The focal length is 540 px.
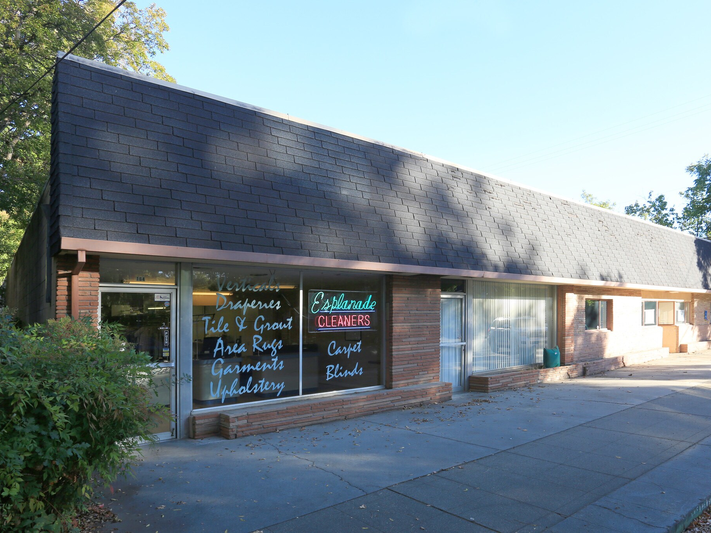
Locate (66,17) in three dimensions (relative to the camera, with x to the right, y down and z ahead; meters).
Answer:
(-8.52, -7.36, 15.98)

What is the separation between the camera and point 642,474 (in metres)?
6.37

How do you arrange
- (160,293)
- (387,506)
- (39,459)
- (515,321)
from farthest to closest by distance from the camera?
(515,321) > (160,293) > (387,506) > (39,459)

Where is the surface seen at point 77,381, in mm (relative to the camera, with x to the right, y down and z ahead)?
(-2010, 834, 3918)

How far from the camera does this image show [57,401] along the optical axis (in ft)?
12.4

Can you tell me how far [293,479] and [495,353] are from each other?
28.2ft

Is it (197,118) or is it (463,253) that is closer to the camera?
(197,118)

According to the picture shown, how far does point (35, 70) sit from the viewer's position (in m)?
16.0

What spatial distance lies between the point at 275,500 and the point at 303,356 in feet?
13.4

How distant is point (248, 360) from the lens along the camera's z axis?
883 centimetres

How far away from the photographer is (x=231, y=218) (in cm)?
792

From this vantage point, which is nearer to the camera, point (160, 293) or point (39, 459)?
point (39, 459)

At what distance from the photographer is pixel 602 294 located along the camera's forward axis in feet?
55.5

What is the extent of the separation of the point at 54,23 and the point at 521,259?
14.9 metres

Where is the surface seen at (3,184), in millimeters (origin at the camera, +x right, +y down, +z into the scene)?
(-10967, -2560, 16935)

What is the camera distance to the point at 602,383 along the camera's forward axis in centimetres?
1388

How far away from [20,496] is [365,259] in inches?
253

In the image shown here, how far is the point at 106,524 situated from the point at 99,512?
26 cm

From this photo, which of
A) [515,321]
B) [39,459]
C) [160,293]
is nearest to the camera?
[39,459]

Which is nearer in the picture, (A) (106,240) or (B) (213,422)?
(A) (106,240)

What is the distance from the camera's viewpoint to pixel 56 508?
4170mm

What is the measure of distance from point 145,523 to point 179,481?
1.11m

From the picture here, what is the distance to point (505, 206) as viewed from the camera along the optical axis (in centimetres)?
1315
